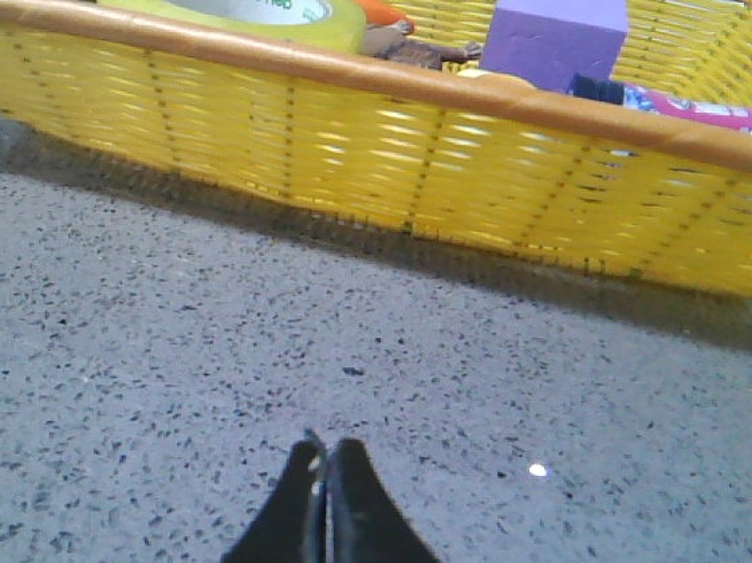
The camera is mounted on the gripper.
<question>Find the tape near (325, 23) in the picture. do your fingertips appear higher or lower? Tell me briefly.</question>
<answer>The fingertips are lower in the picture.</answer>
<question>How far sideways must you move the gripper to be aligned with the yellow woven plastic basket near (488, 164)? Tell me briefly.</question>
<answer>That's 5.1 cm to the right.</answer>
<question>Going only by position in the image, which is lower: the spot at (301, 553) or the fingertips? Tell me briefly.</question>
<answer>The spot at (301, 553) is lower in the image.</answer>
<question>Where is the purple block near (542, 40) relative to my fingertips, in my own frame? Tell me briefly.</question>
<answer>10.5 cm to the right, 7.9 cm up and 24.1 cm forward in the gripper frame.</answer>
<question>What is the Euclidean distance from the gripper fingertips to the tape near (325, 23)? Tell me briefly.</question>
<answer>Estimated at 21.5 cm.</answer>
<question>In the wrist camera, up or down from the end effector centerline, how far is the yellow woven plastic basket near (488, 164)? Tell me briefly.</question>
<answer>Go 4.0 cm up.</answer>
